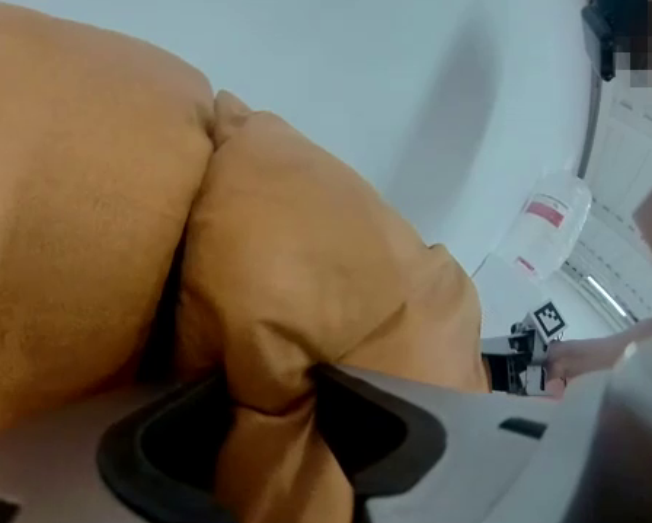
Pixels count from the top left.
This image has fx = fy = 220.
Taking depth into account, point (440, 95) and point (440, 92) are 0.5 cm apart.
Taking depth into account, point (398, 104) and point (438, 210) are 27.2 cm apart.
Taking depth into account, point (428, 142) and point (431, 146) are 1.3 cm apart.
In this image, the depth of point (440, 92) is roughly 30.6 cm.
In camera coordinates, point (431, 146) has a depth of 36.4 cm.
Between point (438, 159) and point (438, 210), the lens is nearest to point (438, 159).
